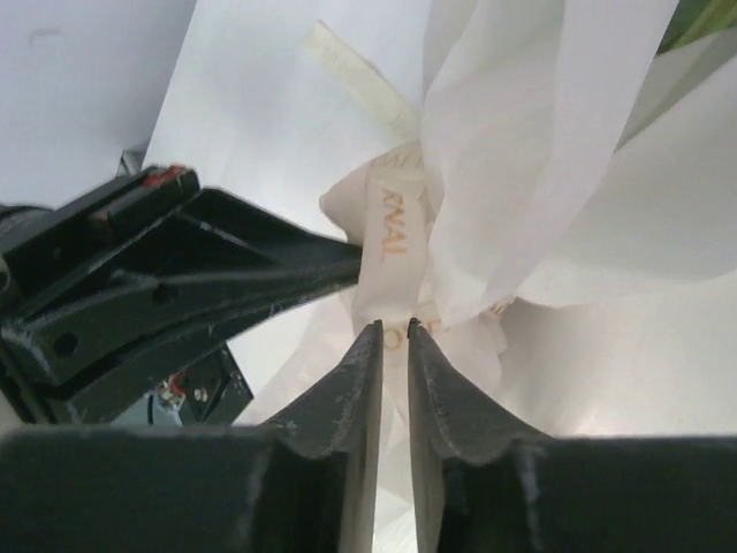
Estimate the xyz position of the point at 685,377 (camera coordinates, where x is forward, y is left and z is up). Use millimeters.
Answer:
(208, -139, -44)

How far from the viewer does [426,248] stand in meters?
0.196

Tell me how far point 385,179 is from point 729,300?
153mm

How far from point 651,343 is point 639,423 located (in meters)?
0.037

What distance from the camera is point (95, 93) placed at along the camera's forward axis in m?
0.638

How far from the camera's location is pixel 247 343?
0.463 m

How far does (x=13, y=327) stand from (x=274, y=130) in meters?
0.330

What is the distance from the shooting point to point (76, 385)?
6.55 inches

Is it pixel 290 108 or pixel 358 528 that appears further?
pixel 290 108

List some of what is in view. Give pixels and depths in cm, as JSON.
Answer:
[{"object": "cream ribbon", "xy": [392, 219], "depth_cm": 20.2}]

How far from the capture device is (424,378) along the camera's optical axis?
0.327 ft

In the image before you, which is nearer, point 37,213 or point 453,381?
point 453,381

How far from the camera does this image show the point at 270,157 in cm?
44.9

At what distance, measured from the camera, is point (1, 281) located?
6.27 inches

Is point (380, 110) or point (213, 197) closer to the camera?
point (213, 197)

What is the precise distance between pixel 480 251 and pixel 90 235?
0.144 metres

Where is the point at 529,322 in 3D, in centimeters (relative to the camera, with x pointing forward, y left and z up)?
(26.2, -8.7, -2.4)

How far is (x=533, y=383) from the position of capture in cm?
25.9
